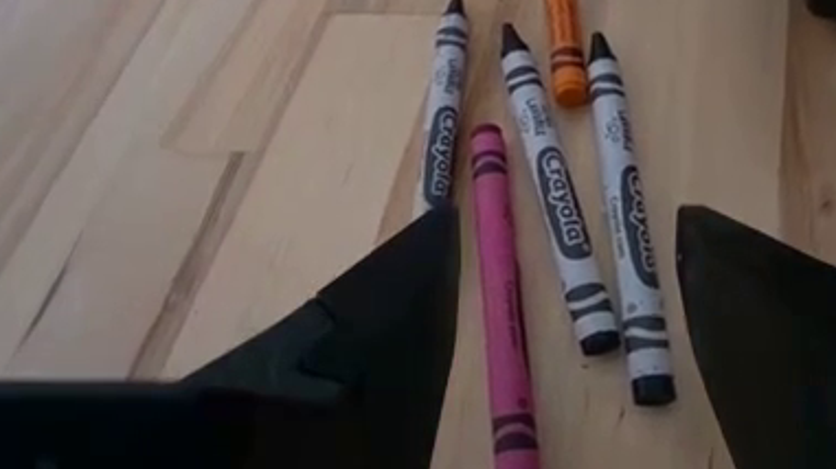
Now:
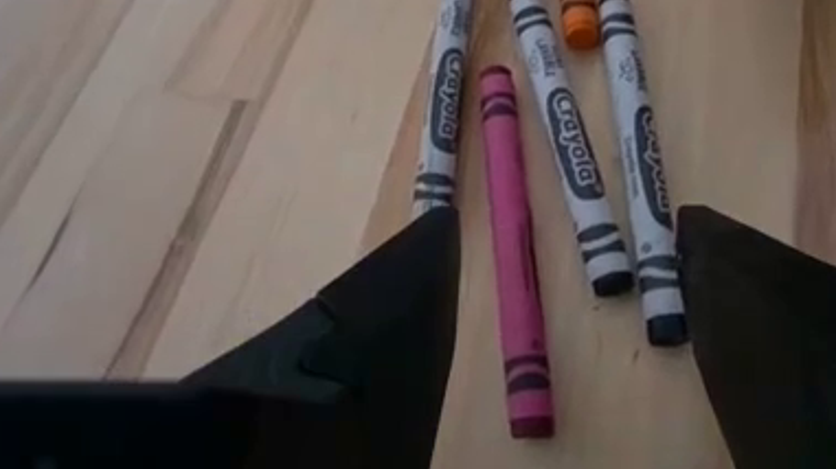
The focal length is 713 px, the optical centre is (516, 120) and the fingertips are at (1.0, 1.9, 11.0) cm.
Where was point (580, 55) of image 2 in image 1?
[570, 113]
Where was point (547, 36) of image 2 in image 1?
[538, 95]
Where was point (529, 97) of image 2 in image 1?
[520, 156]
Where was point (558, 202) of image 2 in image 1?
[546, 261]
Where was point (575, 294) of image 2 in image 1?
[563, 353]
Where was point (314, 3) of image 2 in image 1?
[313, 56]
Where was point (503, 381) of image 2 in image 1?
[490, 439]
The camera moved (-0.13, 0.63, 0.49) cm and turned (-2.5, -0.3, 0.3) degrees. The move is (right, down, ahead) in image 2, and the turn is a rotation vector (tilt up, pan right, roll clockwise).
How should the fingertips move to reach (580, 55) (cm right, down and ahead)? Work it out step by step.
Same point in image 1: (570, 113)
Lens distortion: small
Without the rotation = (570, 113) rotated by (2.5, 0.3, -0.3) degrees = (574, 82)
Parallax in y = 82 - 55 = 27 px
Pixels from centre = 82 - 120 = -38 px
Depth = (focal length * move down - pixels from centre * move ahead) / parallax = (713 * 0.63 - (-38) * 0.49) / 27 = (449.19 - (-18.62)) / 27 = 467.81 / 27 = 17.3 cm
Right of the camera = (x - centre x) * depth / focal length = (580 - 516) * 17.3 / 713 = 1.6 cm
Down from the camera = (y - centre y) * depth / focal length = (55 - 120) * 17.3 / 713 = -1.6 cm
From the fingertips = (right, down, depth) - fingertips = (1.6, -1.6, 17.3) - (1.0, 1.9, 11.0) = (0.6, -3.5, 6.3) cm
Between the fingers? no
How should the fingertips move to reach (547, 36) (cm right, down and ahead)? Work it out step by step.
Same point in image 1: (538, 95)
Lens distortion: small
Without the rotation = (538, 95) rotated by (2.5, 0.3, -0.3) degrees = (542, 64)
Parallax in y = 64 - 36 = 28 px
Pixels from centre = 64 - 120 = -56 px
Depth = (focal length * move down - pixels from centre * move ahead) / parallax = (713 * 0.63 - (-56) * 0.49) / 28 = (449.19 - (-27.44)) / 28 = 476.63 / 28 = 17.0 cm
Right of the camera = (x - centre x) * depth / focal length = (547 - 516) * 17.0 / 713 = 0.7 cm
Down from the camera = (y - centre y) * depth / focal length = (36 - 120) * 17.0 / 713 = -2.0 cm
From the fingertips = (right, down, depth) - fingertips = (0.7, -2.0, 17.0) - (1.0, 1.9, 11.0) = (-0.3, -3.9, 6.0) cm
Between the fingers? no
